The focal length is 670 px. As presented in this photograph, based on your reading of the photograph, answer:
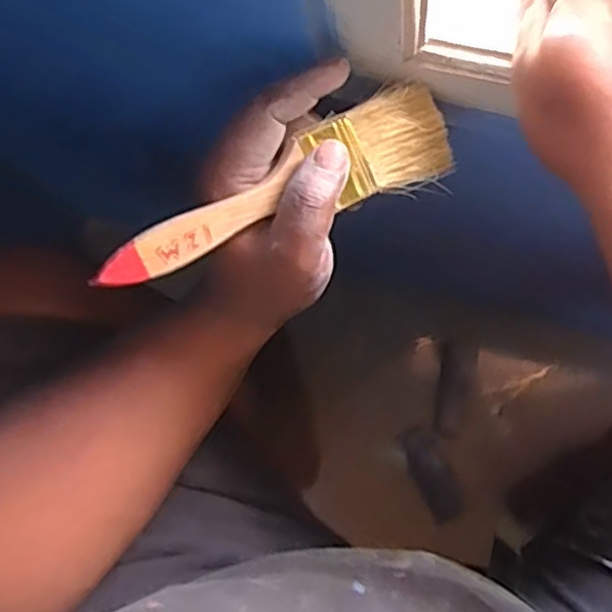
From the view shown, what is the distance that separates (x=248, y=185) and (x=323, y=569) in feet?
0.673

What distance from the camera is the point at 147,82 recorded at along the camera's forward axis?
24.88 inches

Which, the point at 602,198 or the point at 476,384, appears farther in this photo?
the point at 476,384

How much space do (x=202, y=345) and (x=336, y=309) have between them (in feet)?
1.443

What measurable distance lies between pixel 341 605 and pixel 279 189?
0.644 ft

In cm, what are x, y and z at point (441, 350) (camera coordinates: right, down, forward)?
(16.6, 5.0, 82.2)

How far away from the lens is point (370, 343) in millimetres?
815

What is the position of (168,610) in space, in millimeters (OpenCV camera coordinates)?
(-57, 133, 359)

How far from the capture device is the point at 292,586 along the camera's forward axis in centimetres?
37.3

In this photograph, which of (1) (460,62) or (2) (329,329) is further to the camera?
(2) (329,329)

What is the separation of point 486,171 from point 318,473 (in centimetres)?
39.0

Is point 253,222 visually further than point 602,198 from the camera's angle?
Yes

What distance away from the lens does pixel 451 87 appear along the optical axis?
317 millimetres

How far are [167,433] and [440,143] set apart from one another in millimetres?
204

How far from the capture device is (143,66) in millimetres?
617

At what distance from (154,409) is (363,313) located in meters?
0.453

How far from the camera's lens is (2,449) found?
37.4cm

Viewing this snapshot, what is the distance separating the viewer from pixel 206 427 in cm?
39.6

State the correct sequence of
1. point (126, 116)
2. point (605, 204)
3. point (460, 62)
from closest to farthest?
point (605, 204), point (460, 62), point (126, 116)

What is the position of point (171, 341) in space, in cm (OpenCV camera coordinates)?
(-6.4, 1.4, 36.9)

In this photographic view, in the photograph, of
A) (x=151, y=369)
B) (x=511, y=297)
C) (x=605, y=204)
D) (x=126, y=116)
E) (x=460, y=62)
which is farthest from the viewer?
(x=511, y=297)

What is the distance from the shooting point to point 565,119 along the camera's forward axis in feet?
0.847

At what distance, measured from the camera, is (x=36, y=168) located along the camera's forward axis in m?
0.626
